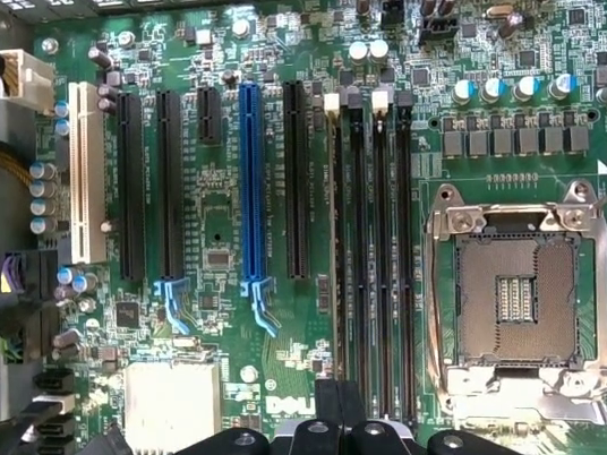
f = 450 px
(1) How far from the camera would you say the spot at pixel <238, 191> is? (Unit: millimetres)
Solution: 214
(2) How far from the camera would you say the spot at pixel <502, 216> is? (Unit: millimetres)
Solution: 198
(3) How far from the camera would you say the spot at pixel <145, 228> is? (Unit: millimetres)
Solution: 218
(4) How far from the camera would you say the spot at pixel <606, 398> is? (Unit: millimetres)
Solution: 192
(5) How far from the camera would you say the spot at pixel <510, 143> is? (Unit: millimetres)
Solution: 192
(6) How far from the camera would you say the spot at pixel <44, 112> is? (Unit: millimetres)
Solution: 222
